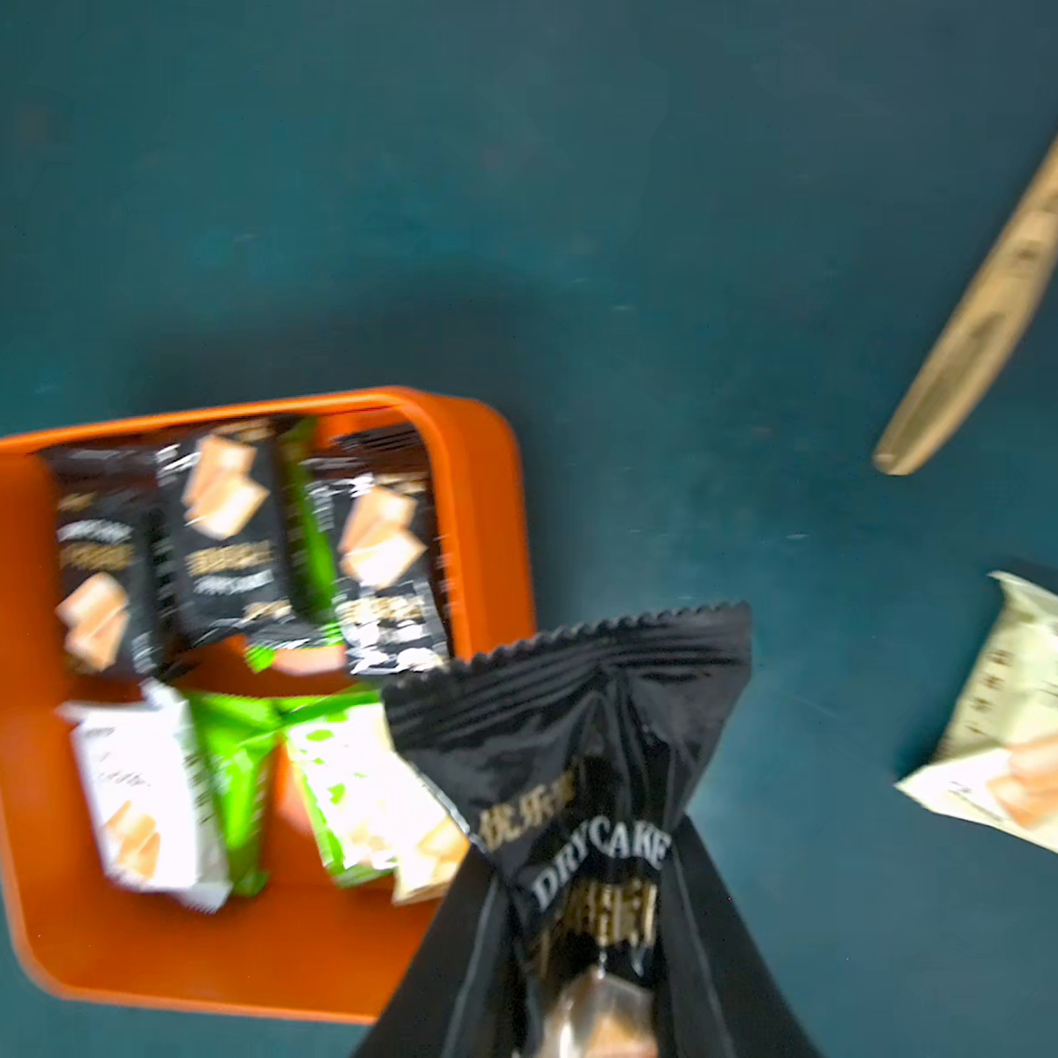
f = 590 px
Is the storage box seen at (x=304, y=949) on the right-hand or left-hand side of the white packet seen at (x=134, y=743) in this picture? Right
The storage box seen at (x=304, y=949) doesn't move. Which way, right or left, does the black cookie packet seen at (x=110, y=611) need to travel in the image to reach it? Right
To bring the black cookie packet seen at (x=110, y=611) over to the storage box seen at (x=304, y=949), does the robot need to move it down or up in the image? Down
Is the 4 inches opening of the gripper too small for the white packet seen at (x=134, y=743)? No
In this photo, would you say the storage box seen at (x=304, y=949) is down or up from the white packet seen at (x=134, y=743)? Down
